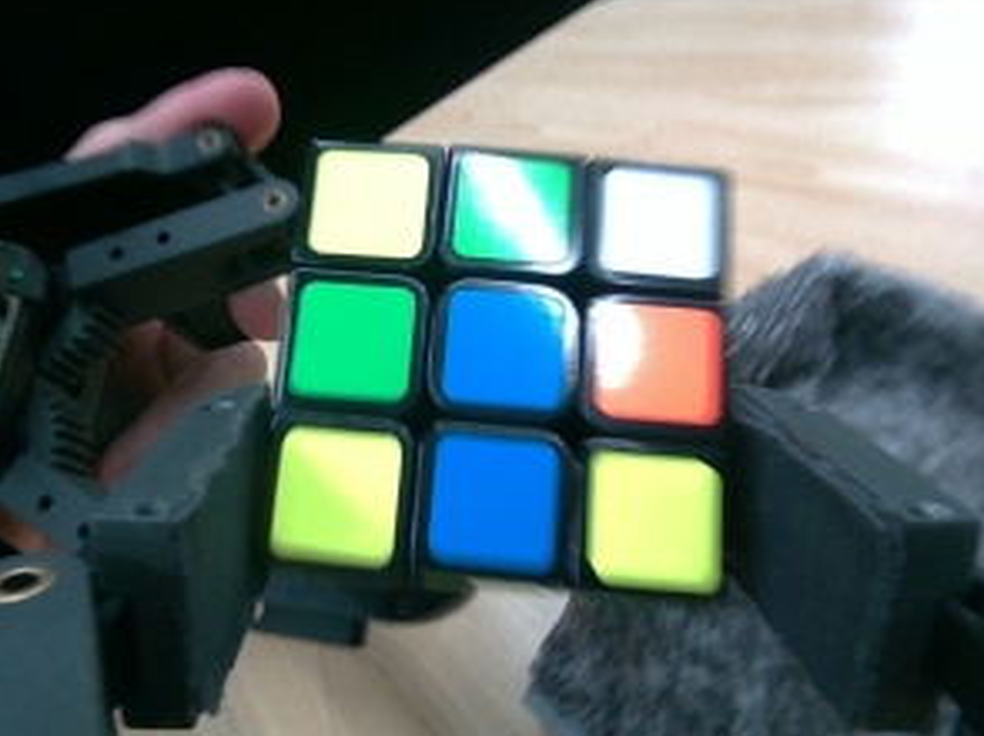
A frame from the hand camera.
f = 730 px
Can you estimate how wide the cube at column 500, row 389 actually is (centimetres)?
About 1.6 centimetres, judging by the image.
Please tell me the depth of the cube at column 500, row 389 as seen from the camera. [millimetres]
86 millimetres from the camera.
